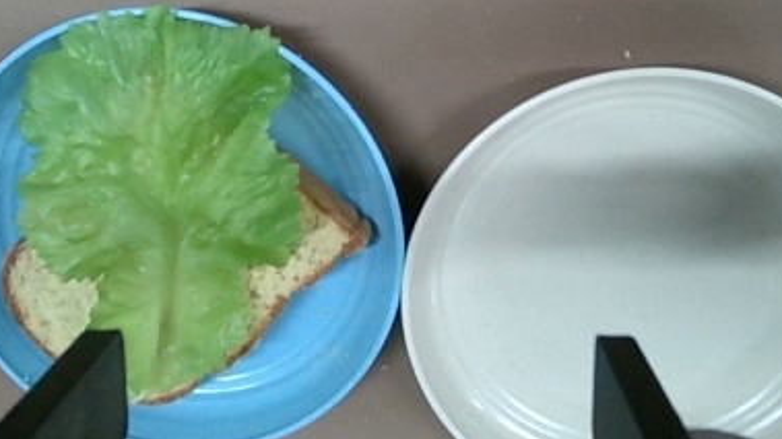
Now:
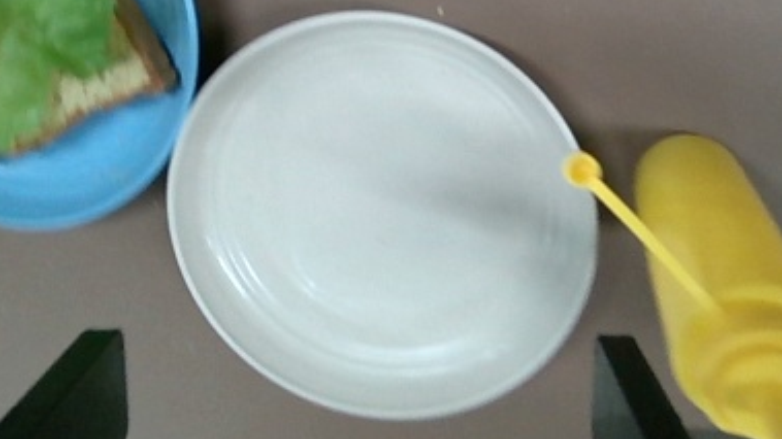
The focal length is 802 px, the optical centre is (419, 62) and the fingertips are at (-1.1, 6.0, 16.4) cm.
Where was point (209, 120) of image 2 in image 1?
[427, 260]
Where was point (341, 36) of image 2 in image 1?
[535, 119]
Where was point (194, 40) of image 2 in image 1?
[387, 178]
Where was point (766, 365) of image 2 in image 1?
out of view
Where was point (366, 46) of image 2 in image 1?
[563, 119]
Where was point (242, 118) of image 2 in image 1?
[459, 245]
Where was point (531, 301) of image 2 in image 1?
out of view
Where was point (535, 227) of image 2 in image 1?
out of view
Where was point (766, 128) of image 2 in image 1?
out of view
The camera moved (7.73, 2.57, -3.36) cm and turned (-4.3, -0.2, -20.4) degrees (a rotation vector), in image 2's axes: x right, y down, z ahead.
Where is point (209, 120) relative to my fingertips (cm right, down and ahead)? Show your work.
Match in image 1: (427, 260)
Lens distortion: small
With the camera's turn undone = (427, 260) rotated by (4.3, 0.2, 20.4) degrees = (372, 189)
Parallax in x = 372 - 209 = 163 px
Pixels from centre = 372 - 419 = -47 px
Depth = (focal length * move right - pixels from centre * move ahead) / parallax = (802 * 7.73 - (-47) * (-3.36)) / 163 = (6199.46 - 157.92) / 163 = 6041.54 / 163 = 37.1 cm
Right of the camera = (x - centre x) * depth / focal length = (209 - 419) * 37.1 / 802 = -9.7 cm
Down from the camera = (y - centre y) * depth / focal length = (120 - 62) * 37.1 / 802 = 2.7 cm
From the fingertips = (right, down, depth) - fingertips = (-9.7, 2.7, 37.1) - (-1.1, 6.0, 16.4) = (-8.6, -3.3, 20.7) cm
Between the fingers? no
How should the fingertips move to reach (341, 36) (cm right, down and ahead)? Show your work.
Match in image 1: (535, 119)
Lens distortion: small
With the camera's turn undone = (535, 119) rotated by (4.3, 0.2, 20.4) degrees = (521, 97)
Parallax in x = 521 - 341 = 180 px
Pixels from centre = 521 - 419 = 102 px
Depth = (focal length * move right - pixels from centre * move ahead) / parallax = (802 * 7.73 - 102 * (-3.36)) / 180 = (6199.46 - (-342.72)) / 180 = 6542.18 / 180 = 36.3 cm
Right of the camera = (x - centre x) * depth / focal length = (341 - 419) * 36.3 / 802 = -3.5 cm
Down from the camera = (y - centre y) * depth / focal length = (36 - 62) * 36.3 / 802 = -1.2 cm
From the fingertips = (right, down, depth) - fingertips = (-3.5, -1.2, 36.3) - (-1.1, 6.0, 16.4) = (-2.4, -7.2, 19.9) cm
Between the fingers? no
